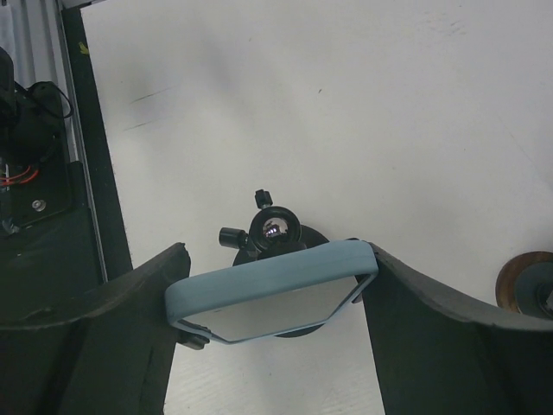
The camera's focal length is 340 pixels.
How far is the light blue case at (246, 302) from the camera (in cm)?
10.8
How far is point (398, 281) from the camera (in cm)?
9.9
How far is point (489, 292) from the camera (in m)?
0.320
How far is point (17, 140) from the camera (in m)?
0.365
